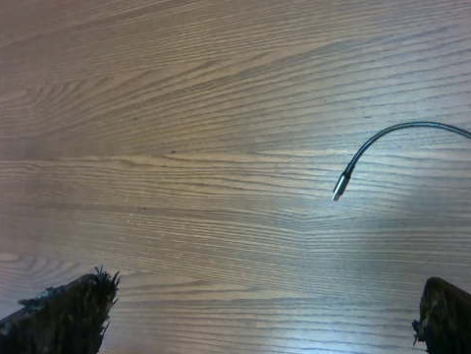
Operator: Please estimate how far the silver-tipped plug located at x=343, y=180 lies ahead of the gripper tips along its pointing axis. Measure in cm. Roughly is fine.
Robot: 24
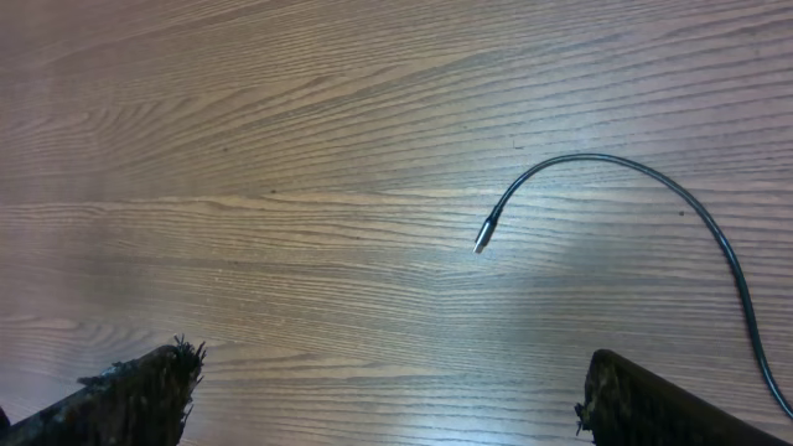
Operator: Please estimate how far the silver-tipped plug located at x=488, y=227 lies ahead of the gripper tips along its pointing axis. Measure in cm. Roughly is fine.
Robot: 24
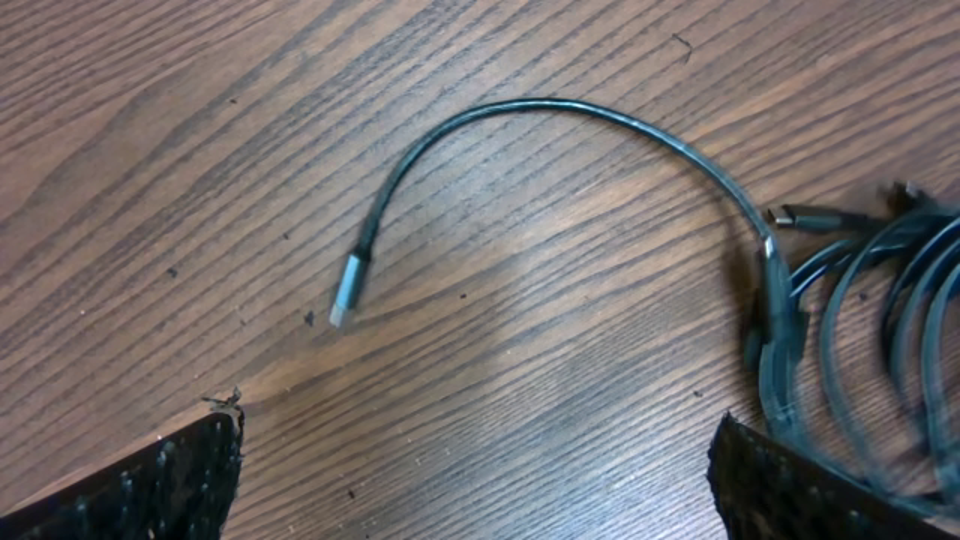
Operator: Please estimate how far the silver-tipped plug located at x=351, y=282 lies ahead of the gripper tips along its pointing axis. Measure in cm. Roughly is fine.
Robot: 10
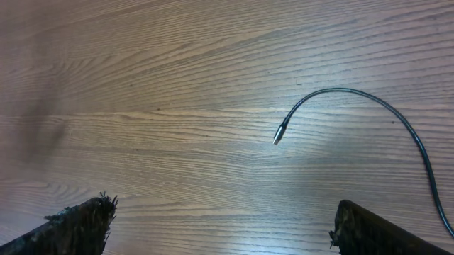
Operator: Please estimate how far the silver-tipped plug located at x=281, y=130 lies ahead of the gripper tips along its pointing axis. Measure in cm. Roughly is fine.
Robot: 24
